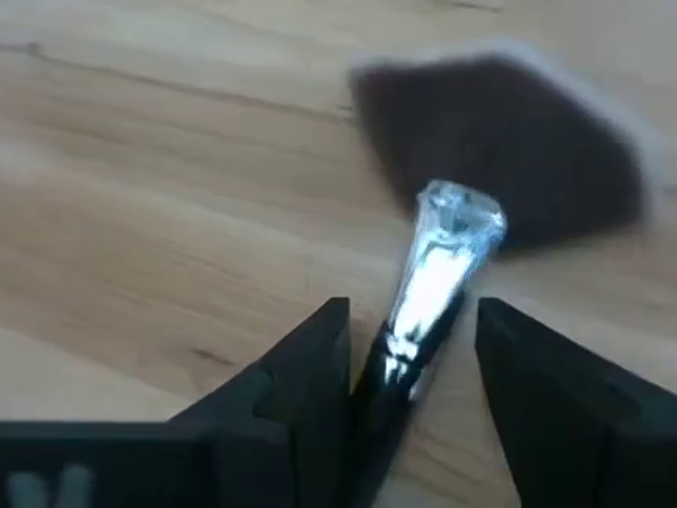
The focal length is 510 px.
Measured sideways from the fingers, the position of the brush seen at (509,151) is 0.9 inches to the right.
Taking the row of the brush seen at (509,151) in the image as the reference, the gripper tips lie below it.
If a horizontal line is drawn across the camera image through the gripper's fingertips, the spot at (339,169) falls above it.
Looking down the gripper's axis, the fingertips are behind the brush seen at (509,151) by 0.8 inches.
